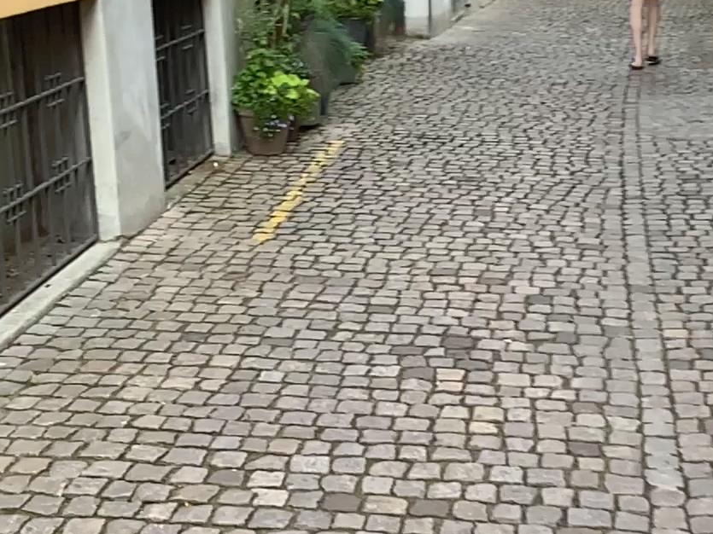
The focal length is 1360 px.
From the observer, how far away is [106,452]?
3.61m

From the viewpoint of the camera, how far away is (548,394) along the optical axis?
399cm

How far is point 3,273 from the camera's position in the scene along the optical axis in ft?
15.2

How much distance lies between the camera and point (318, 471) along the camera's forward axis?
11.4ft

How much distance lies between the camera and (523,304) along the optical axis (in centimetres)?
482
